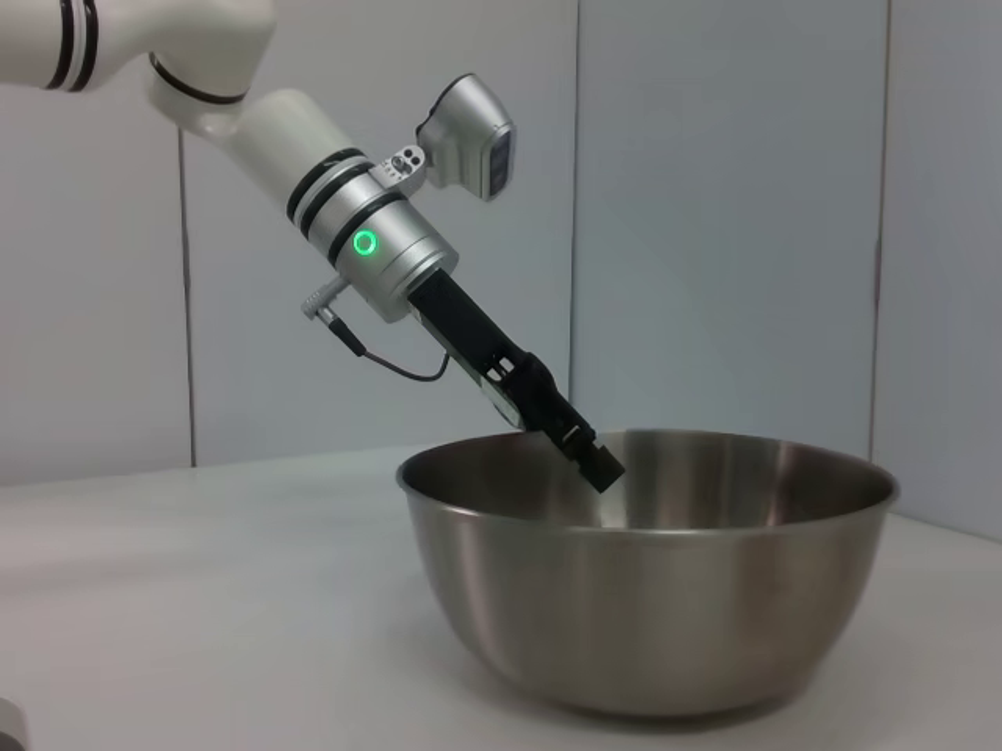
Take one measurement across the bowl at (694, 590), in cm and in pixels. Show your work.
Physical span ~ 17.7 cm
Opposite edges: (426, 573), (868, 573)
Span in the image = 868 - 426 = 442 px
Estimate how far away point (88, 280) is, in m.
0.787
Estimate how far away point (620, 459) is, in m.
0.523
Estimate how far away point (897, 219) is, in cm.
68.0
